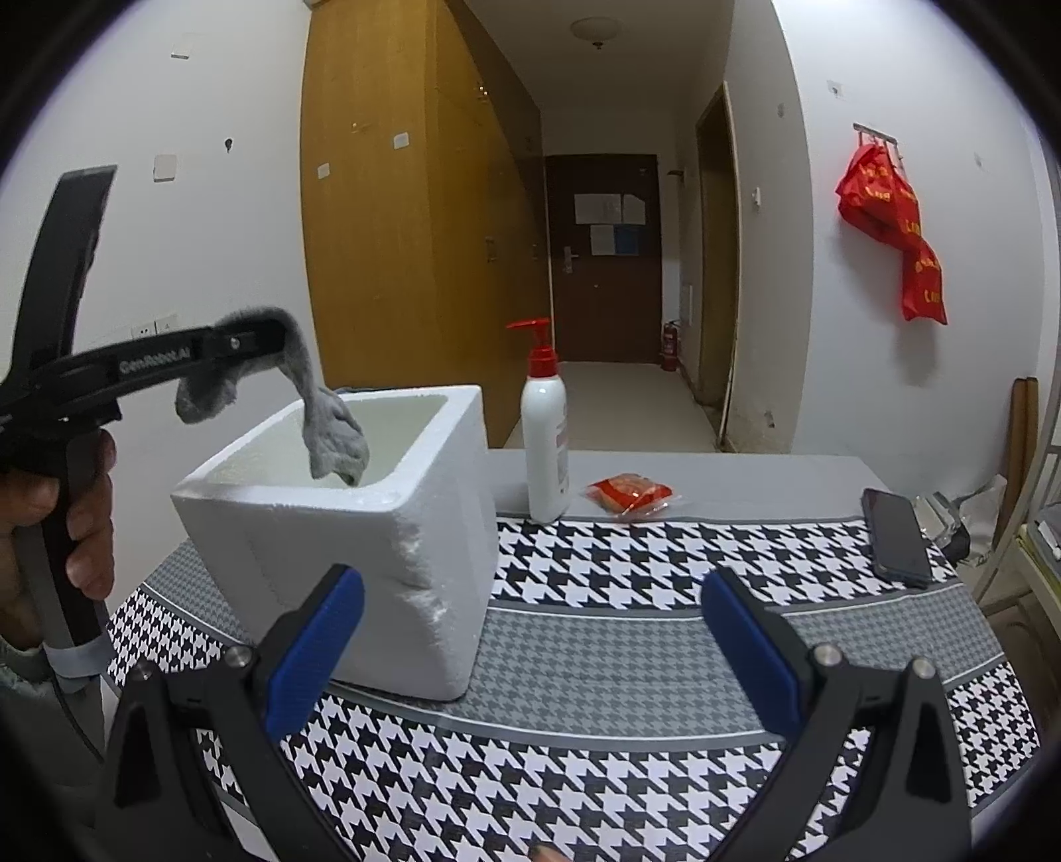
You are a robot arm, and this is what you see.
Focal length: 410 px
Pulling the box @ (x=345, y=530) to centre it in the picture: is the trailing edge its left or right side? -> left
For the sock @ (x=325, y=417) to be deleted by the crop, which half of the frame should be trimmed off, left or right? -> left
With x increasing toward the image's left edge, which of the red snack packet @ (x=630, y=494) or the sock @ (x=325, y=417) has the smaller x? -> the red snack packet
